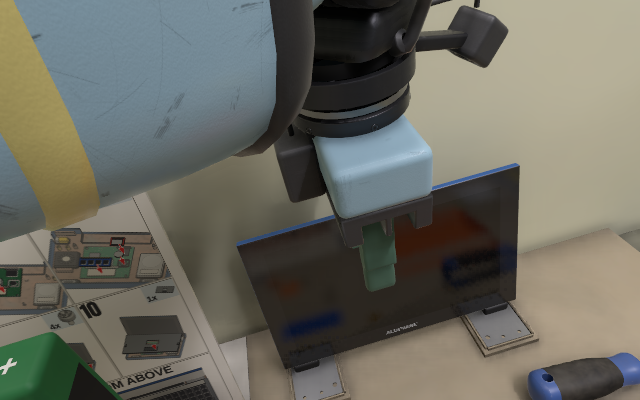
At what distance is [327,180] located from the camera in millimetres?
189

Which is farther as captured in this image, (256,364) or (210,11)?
(256,364)

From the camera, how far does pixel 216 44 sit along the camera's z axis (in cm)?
7.4

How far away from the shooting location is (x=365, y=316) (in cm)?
40.4

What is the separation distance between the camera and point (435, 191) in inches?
13.82

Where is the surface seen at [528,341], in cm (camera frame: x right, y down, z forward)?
(21.5, 14.6, 40.8)

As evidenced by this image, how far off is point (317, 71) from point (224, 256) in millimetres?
285

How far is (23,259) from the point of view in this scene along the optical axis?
11.64 inches

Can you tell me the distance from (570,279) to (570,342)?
8.7 cm

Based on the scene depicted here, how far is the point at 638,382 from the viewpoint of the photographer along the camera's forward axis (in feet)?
1.159

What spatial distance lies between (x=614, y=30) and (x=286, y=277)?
0.373 m

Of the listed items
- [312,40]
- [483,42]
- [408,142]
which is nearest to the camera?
[312,40]

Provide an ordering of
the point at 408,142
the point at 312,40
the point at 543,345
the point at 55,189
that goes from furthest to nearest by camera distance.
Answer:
1. the point at 543,345
2. the point at 408,142
3. the point at 312,40
4. the point at 55,189

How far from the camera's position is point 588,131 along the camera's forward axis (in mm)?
420

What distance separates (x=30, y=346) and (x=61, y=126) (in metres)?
0.242

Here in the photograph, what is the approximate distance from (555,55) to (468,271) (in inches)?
8.58

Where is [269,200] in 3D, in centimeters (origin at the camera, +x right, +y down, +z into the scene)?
(-4.9, 0.0, 38.7)

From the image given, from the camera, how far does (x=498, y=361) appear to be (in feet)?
1.323

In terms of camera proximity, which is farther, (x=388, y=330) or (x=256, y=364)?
(x=256, y=364)

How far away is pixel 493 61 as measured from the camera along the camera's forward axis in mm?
352

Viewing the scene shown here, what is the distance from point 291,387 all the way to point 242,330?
0.344 ft

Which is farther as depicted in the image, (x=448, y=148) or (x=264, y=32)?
(x=448, y=148)

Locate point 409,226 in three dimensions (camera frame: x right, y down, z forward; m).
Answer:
(0.082, 0.024, 0.363)
